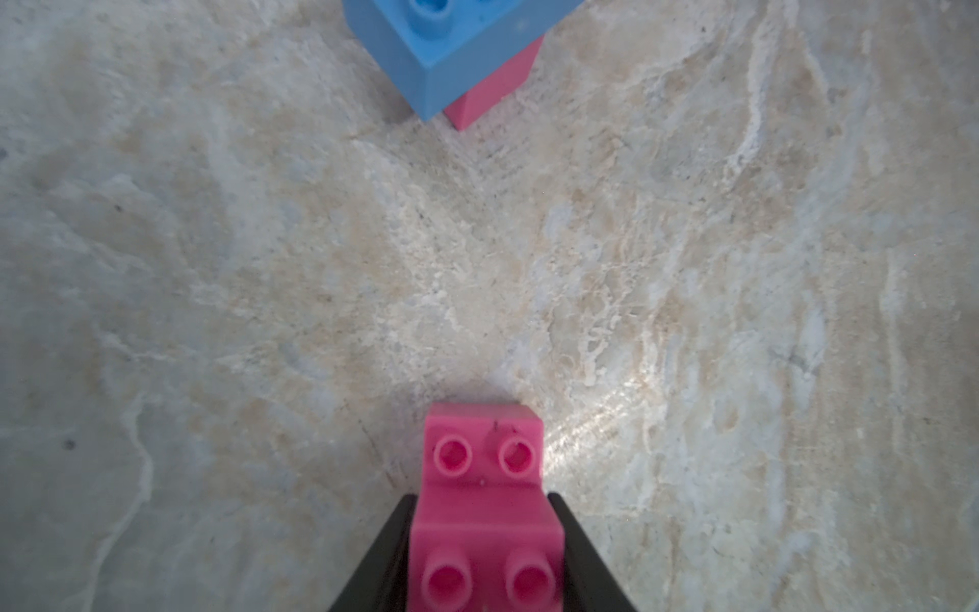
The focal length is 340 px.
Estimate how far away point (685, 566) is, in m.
0.119
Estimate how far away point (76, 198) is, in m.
0.096
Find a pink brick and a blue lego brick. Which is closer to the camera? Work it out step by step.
Pink brick: at (495, 87), depth ≈ 10.8 cm
Blue lego brick: at (449, 57), depth ≈ 7.6 cm
Comparison: 7.6 < 10.8
Closer: blue lego brick
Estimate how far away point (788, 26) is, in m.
0.141
